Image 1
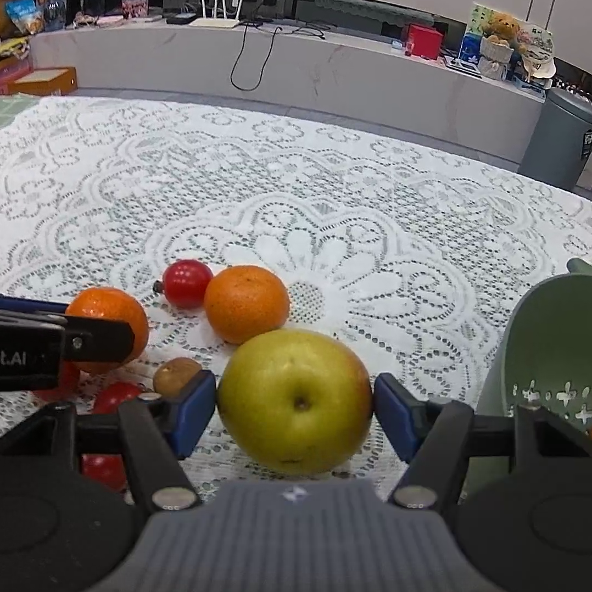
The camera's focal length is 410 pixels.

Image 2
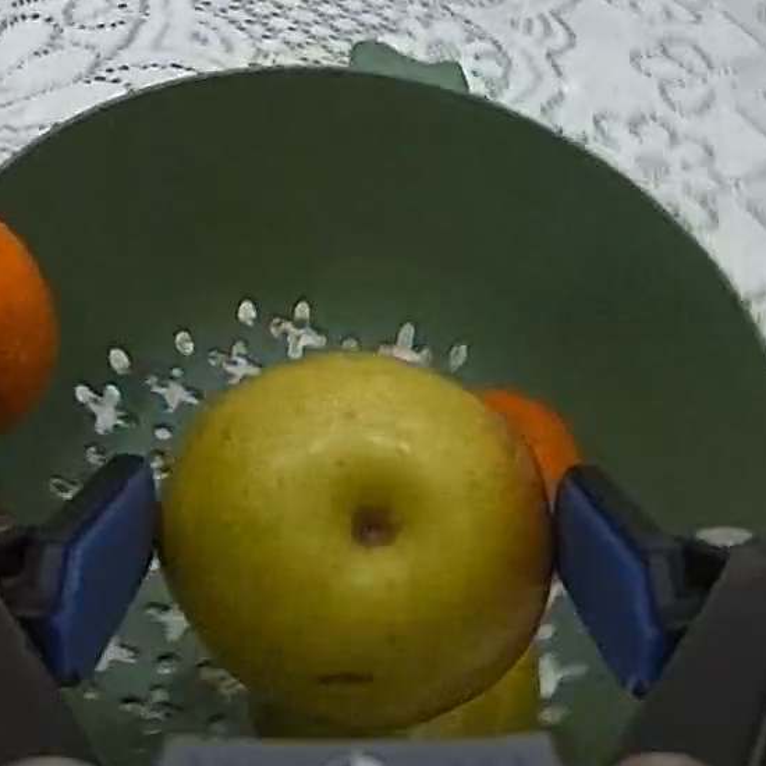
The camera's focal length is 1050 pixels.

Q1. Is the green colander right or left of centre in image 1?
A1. right

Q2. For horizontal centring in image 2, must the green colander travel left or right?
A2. right

